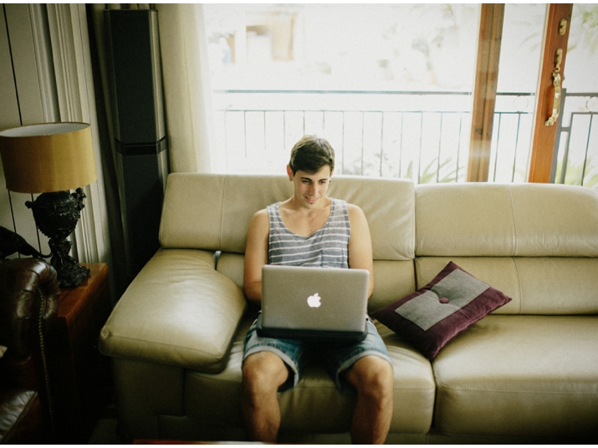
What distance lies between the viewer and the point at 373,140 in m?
4.05

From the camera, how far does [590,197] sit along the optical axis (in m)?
2.06

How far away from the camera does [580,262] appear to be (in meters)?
2.00

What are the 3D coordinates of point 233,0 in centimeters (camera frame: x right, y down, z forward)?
(-30, -102, 220)

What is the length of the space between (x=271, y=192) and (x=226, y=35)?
1961 millimetres

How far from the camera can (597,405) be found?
1.50 meters

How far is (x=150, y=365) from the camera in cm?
162

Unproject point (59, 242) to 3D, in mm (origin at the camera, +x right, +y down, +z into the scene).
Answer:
(-914, 72, 1856)

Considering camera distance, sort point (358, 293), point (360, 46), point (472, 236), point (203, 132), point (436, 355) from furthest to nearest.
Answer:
point (360, 46)
point (203, 132)
point (472, 236)
point (436, 355)
point (358, 293)

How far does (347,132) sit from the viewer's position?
404cm

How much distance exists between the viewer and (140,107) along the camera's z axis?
2194mm

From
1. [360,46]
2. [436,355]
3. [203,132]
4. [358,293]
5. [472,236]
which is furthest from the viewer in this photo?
[360,46]

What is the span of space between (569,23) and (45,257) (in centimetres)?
277

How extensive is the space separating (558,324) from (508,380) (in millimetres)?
488

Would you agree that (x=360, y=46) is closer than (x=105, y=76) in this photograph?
No

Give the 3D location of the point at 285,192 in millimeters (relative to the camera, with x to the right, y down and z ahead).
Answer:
(-57, -135, 2063)

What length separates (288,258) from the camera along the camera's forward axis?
179cm

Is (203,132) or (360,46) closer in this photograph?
(203,132)

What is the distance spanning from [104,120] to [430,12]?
228 centimetres

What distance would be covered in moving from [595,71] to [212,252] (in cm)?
235

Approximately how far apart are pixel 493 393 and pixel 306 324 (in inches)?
25.6

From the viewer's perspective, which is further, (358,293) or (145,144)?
(145,144)

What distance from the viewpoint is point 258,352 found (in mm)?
1532
